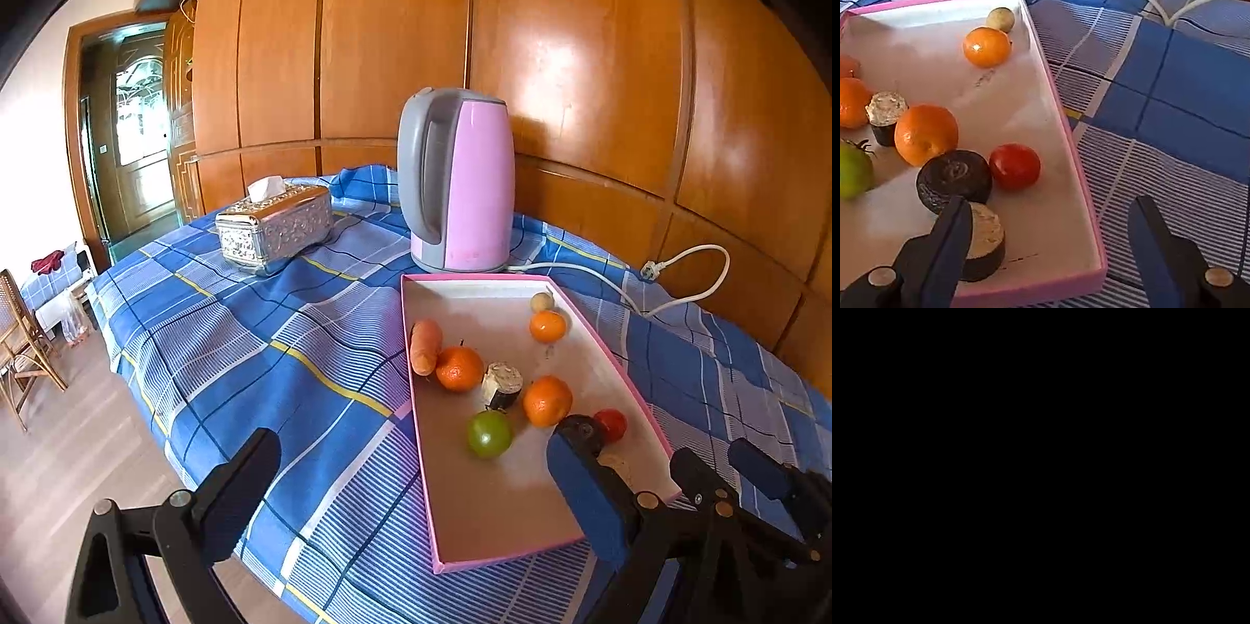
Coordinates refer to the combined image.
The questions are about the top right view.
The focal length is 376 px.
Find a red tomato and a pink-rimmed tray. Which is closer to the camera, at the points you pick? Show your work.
Red tomato: pixel (1015, 165), depth ≈ 20.8 cm
Pink-rimmed tray: pixel (1051, 289), depth ≈ 15.2 cm
Depths: 15.2 < 20.8
Answer: pink-rimmed tray
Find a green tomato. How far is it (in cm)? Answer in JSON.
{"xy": [847, 171], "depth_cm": 19.3}
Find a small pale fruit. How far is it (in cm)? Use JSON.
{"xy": [1000, 19], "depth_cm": 33.6}
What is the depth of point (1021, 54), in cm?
32.2
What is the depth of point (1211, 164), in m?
0.249
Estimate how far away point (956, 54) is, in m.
0.323
